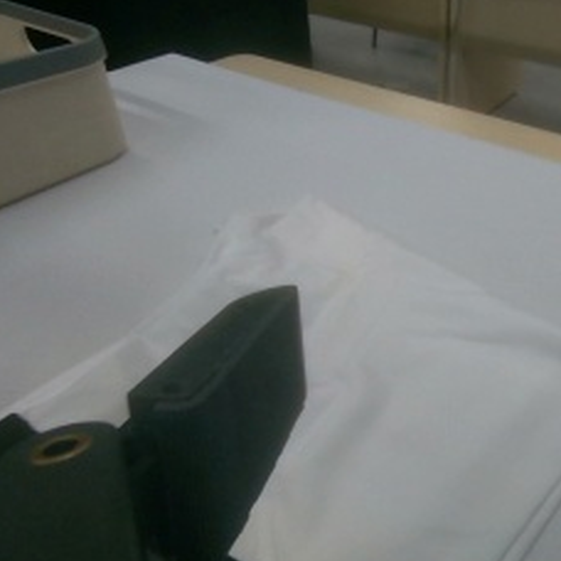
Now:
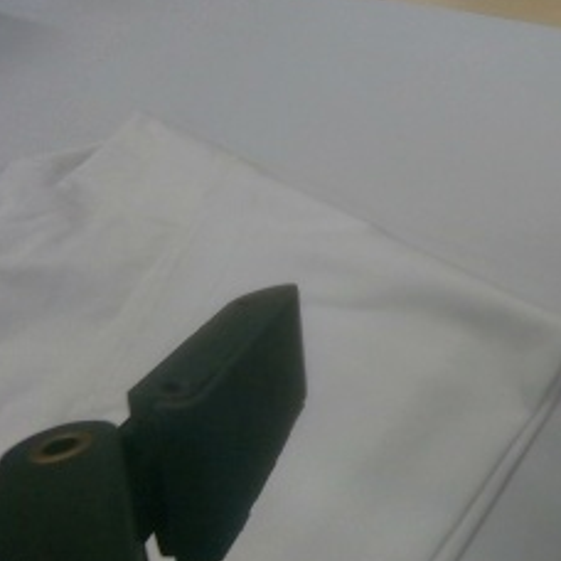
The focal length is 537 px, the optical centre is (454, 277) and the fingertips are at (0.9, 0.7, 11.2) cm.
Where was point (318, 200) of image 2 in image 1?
[445, 269]
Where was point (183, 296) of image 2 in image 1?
[357, 321]
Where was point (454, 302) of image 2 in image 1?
[545, 342]
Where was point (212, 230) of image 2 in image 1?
[373, 279]
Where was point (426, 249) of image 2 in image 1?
[523, 309]
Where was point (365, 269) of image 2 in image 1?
[482, 317]
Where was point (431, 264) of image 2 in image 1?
[528, 318]
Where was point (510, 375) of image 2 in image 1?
out of view
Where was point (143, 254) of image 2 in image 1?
[326, 289]
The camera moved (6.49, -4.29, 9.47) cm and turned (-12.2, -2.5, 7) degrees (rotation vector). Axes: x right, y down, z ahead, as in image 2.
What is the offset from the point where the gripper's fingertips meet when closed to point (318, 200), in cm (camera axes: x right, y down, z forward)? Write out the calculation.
Match in image 1: (445, 269)
Lens distortion: small
Without the rotation = (445, 269) rotated by (12.2, 2.5, -7) degrees = (460, 153)
Disparity in x = 460 - 318 = 142 px
Pixels from centre = 460 - 454 = 6 px
Depth = (focal length × move right - pixels from centre × move ahead) / disparity = (537 × 6.49 - 6 × 9.47) / 142 = (3485.13 - 56.82) / 142 = 3428.31 / 142 = 24.1 cm
Right of the camera = (x - centre x) × depth / focal length = (318 - 454) × 24.1 / 537 = -6.1 cm
Down from the camera = (y - centre y) × depth / focal length = (200 - 277) × 24.1 / 537 = -3.5 cm
From the fingertips = (right, down, depth) - fingertips = (-6.1, -3.5, 24.1) - (0.9, 0.7, 11.2) = (-7.0, -4.2, 12.9) cm
Would the fingertips close on that exact spot? no
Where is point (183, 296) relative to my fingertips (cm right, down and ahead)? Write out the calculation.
Match in image 1: (357, 321)
Lens distortion: small
Without the rotation = (357, 321) rotated by (12.2, 2.5, -7) degrees = (380, 217)
Disparity in x = 380 - 183 = 197 px
Pixels from centre = 380 - 454 = -74 px
Depth = (focal length × move right - pixels from centre × move ahead) / disparity = (537 × 6.49 - (-74) × 9.47) / 197 = (3485.13 - (-700.78)) / 197 = 4185.91 / 197 = 21.2 cm
Right of the camera = (x - centre x) × depth / focal length = (183 - 454) × 21.2 / 537 = -10.7 cm
Down from the camera = (y - centre y) × depth / focal length = (296 - 277) × 21.2 / 537 = 0.8 cm
From the fingertips = (right, down, depth) - fingertips = (-10.7, 0.8, 21.2) - (0.9, 0.7, 11.2) = (-11.6, 0.1, 10.0) cm
Would the fingertips close on that exact spot? no
